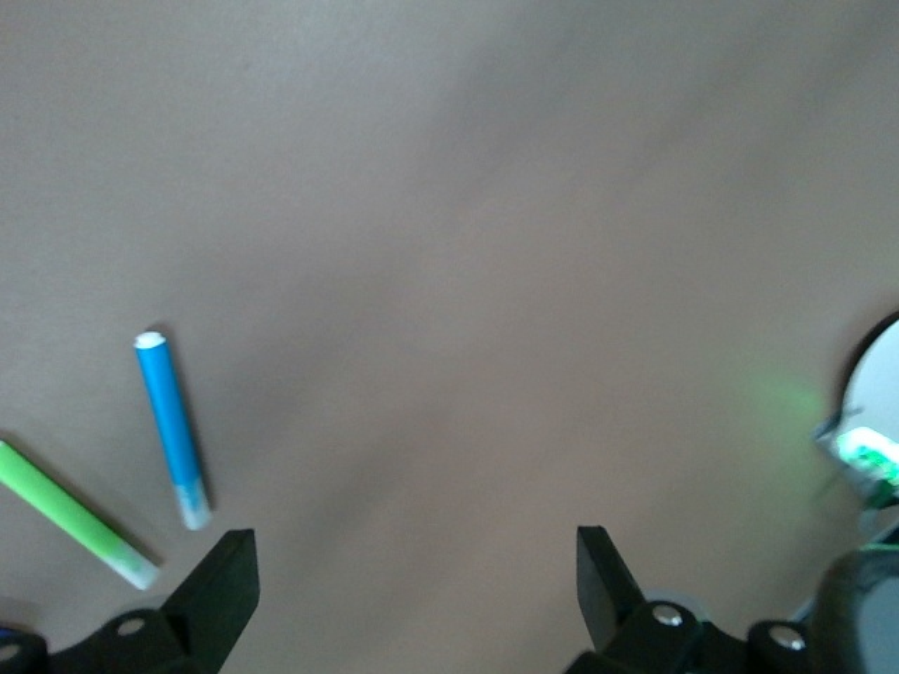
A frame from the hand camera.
1. After rotating the image 180 degrees, would the blue marker near (151, 347) be shown lower than the lime-green marker near (20, 476)?
Yes
2. Working up from the photo's lower edge, would the blue marker near (151, 347) be met later than the lime-green marker near (20, 476)?
Yes
3. Which side edge, left or right, would the blue marker near (151, 347) leave the frame through if it took the longest horizontal path out?
Right
